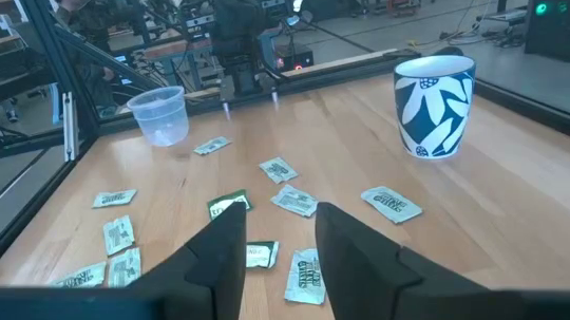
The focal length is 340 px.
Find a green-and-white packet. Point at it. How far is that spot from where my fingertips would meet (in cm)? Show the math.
Where the fingertips would meet: pixel (283, 222), depth ≈ 10.9 cm
Green-and-white packet: pixel (388, 202), depth ≈ 36.4 cm
Ahead = object depth - fingertip depth = 36.4 - 10.9 = 25.5 cm
Right of the fingertips ≈ 13.7 cm
Down from the fingertips ≈ 2.2 cm
Total distance = sqrt(ahead^2 + right^2 + down^2) = sqrt(25.5^2 + 13.7^2 + 2.2^2) = 29.0 cm
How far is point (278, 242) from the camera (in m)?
0.347
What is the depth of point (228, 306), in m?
0.070
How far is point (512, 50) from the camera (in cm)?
316.6
